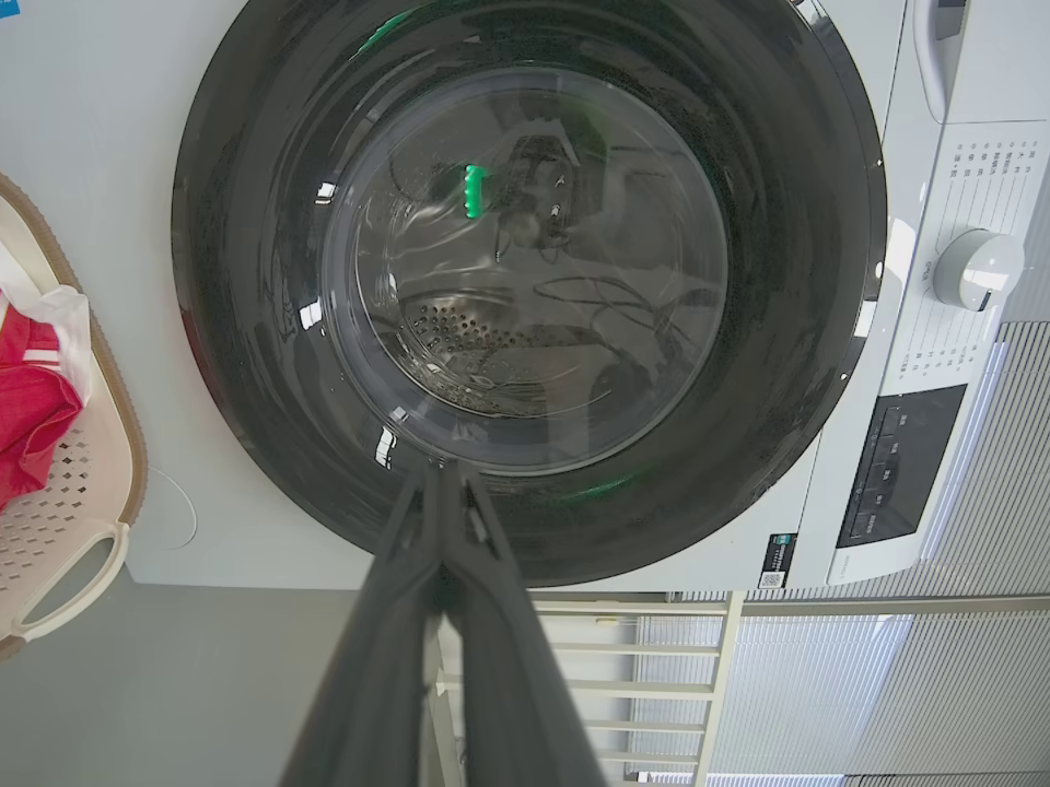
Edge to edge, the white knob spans 2 inches.
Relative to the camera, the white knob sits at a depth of 12 inches.
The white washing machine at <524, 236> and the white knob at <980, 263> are 11 inches apart.
